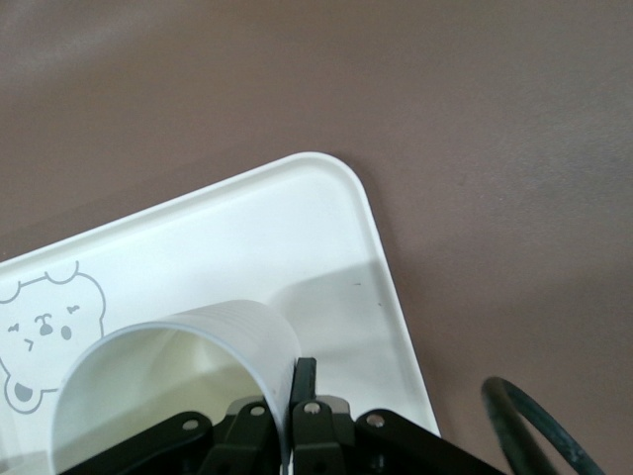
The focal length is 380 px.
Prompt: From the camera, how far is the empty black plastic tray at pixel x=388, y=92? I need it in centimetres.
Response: Can't see any empty black plastic tray

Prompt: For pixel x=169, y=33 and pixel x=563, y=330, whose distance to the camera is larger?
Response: Pixel x=169, y=33

